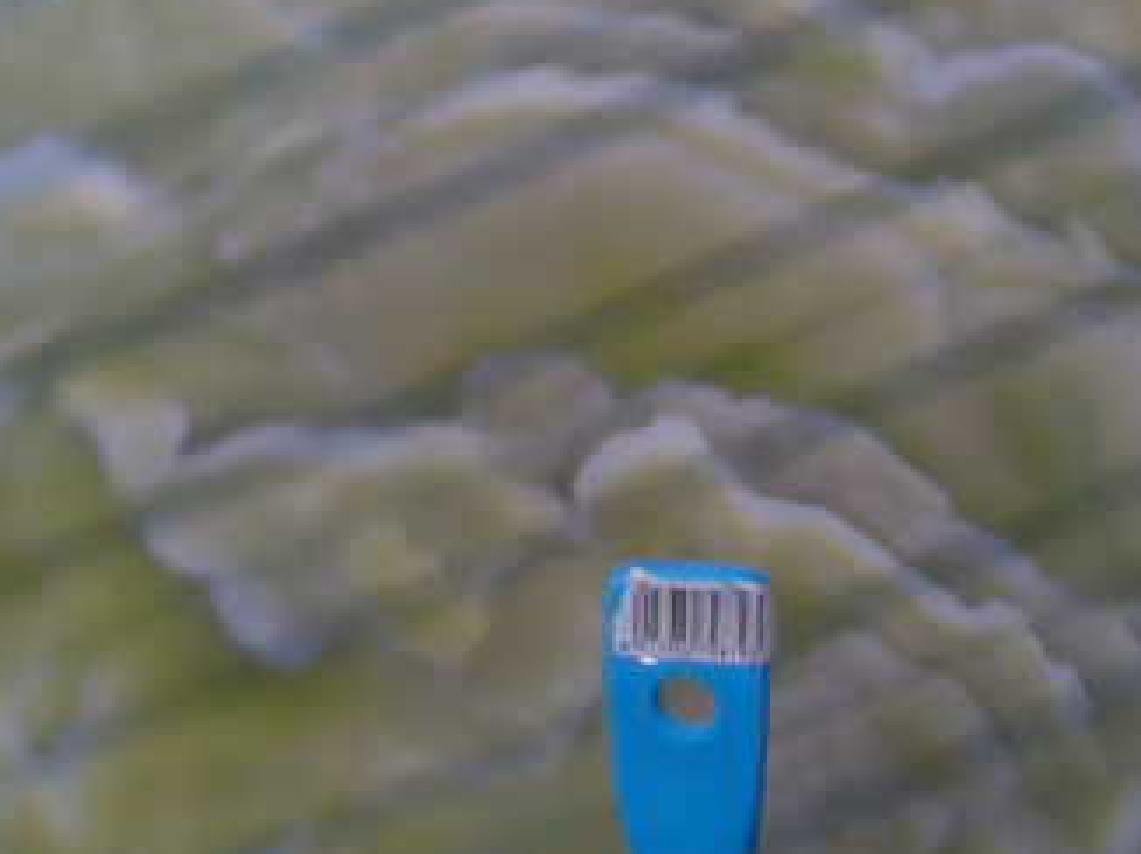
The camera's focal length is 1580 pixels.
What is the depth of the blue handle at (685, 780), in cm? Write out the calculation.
Physical span ≈ 1.4 cm
Opposite edges: (617, 780), (761, 780)
Span in the image = 761 - 617 = 144 px
Depth = focal length · physical span / span in the image = 1580 · 1.4 / 144 = 15.4 cm
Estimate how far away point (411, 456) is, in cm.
34.9
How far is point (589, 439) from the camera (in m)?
0.349
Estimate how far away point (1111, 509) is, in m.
0.348
